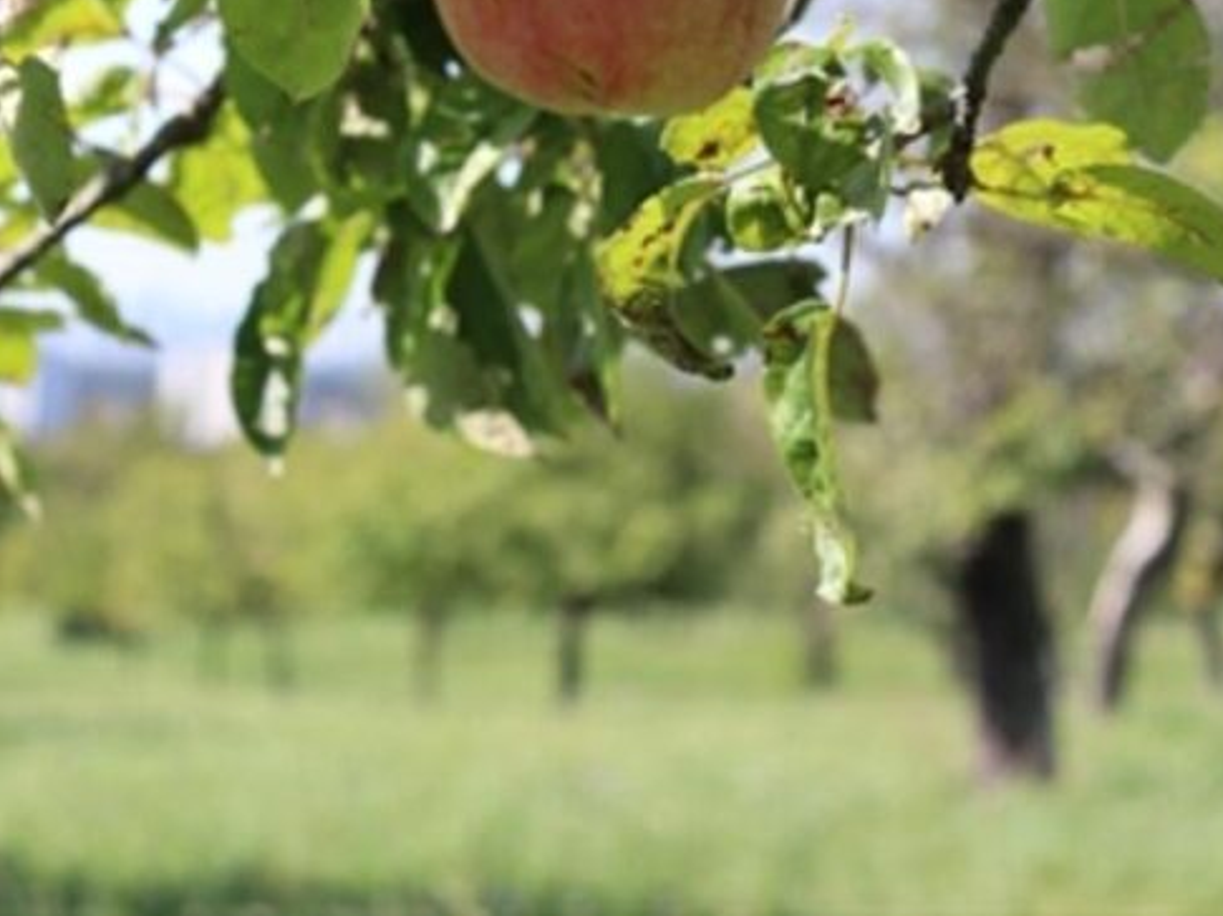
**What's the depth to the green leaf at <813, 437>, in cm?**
81.9 centimeters

